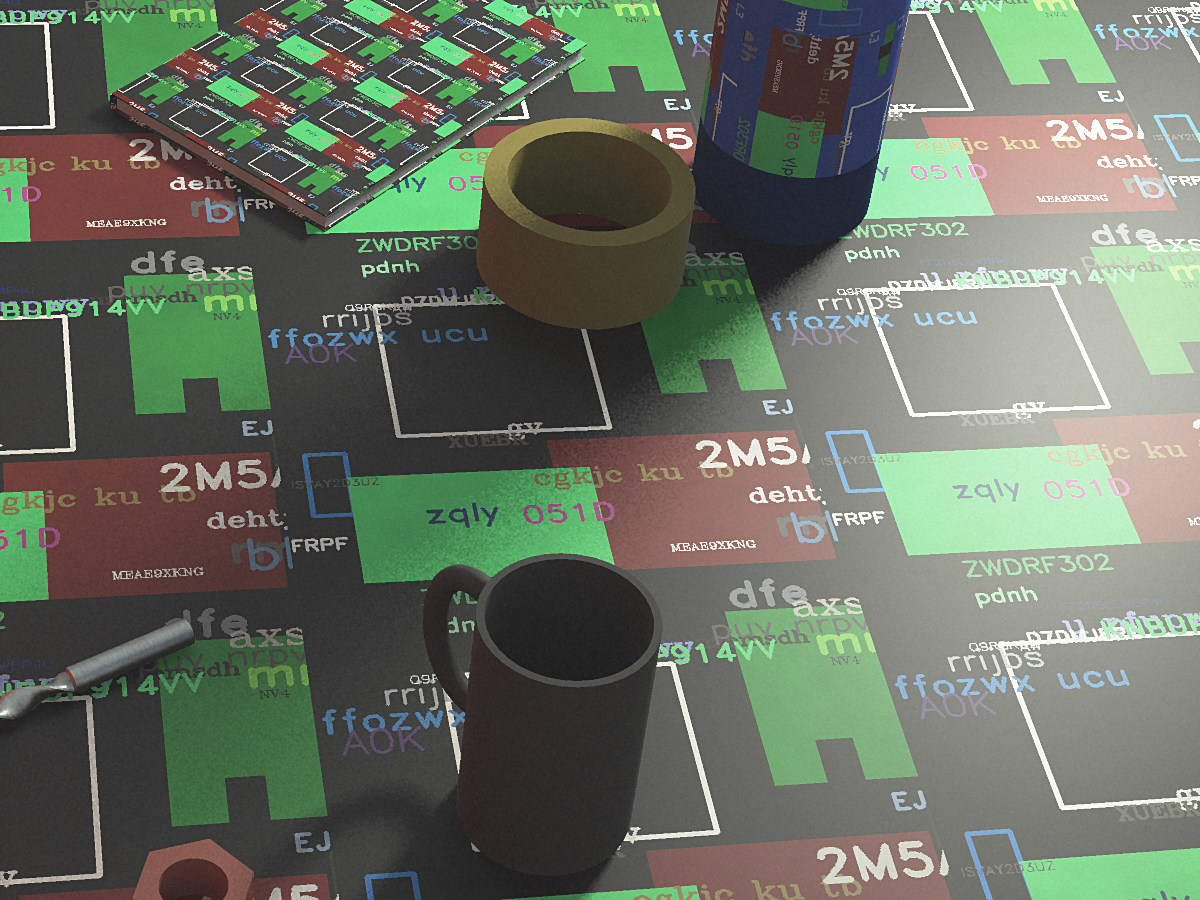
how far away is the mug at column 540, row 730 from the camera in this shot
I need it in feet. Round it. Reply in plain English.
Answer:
3 feet or so.
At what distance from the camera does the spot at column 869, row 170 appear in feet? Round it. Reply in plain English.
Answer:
Looks like 4 feet.
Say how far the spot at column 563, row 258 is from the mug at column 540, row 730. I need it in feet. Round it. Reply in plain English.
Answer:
1 foot
